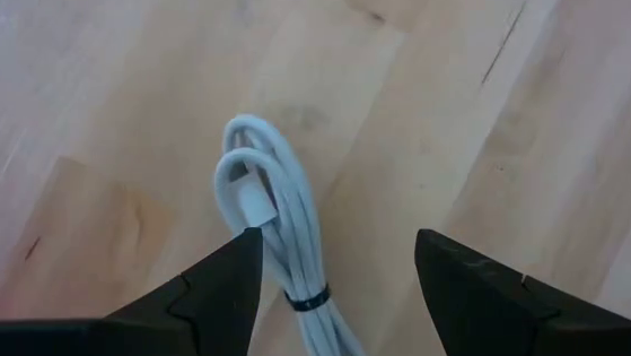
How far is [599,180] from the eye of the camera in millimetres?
152

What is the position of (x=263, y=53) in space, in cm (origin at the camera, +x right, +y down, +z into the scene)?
(-1.8, -4.2, 12.5)

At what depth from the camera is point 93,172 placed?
117mm

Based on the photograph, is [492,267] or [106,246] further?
[106,246]

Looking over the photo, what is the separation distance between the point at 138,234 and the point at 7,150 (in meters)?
0.048

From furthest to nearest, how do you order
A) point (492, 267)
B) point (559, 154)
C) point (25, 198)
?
1. point (559, 154)
2. point (25, 198)
3. point (492, 267)

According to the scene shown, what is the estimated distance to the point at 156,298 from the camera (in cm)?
6.4

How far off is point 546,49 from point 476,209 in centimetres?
6.9

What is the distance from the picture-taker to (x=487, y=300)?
72mm

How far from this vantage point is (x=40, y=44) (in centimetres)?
11.2

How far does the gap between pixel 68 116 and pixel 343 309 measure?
11.5 centimetres

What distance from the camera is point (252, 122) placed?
0.369 ft

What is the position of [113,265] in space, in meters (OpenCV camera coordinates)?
(-0.068, 0.029, 0.120)

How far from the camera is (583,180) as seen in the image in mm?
151

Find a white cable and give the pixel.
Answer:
(281, 228)

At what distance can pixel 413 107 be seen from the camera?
0.446 feet

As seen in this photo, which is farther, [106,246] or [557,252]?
[557,252]

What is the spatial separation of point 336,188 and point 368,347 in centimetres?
6.2
